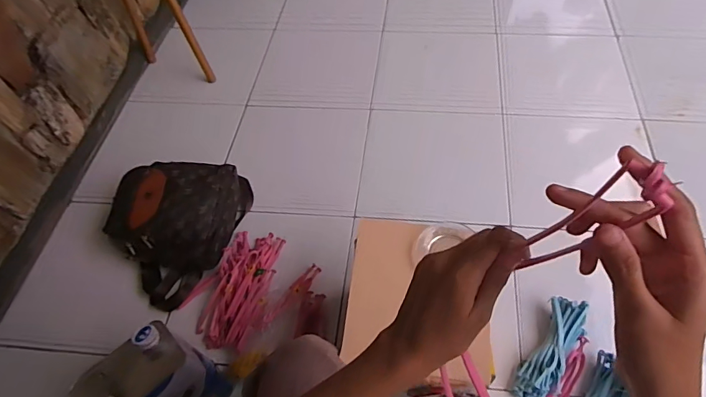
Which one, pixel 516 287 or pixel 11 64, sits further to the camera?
pixel 11 64

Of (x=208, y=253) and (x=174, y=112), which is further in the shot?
(x=174, y=112)

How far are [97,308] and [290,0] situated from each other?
1.177 m

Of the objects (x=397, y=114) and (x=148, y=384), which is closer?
(x=148, y=384)

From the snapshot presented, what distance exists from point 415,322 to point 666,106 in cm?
127.0

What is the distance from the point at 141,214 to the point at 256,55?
70.0 cm

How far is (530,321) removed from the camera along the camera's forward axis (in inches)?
35.49

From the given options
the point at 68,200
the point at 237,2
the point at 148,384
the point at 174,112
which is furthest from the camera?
the point at 237,2

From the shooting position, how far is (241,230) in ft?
3.598

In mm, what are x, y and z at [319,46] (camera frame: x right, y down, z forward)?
(-105, -494, 1478)

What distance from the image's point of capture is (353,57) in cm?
144.3

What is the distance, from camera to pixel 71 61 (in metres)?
1.210

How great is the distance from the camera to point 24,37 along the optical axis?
1.083 m

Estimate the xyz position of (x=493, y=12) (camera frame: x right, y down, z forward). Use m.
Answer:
(0.486, -0.637, 1.521)

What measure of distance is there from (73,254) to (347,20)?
110.2cm

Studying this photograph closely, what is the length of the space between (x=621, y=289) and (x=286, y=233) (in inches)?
36.41

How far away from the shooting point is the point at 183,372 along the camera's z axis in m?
0.720

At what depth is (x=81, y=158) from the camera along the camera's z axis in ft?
4.017

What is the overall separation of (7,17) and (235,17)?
67.1 cm

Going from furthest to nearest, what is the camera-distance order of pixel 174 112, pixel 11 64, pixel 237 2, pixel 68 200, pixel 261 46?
pixel 237 2 → pixel 261 46 → pixel 174 112 → pixel 68 200 → pixel 11 64

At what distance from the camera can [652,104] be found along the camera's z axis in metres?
1.219

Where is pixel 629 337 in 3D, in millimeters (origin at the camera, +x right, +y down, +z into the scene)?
(150, 76, 227)

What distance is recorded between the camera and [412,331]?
1.055 feet
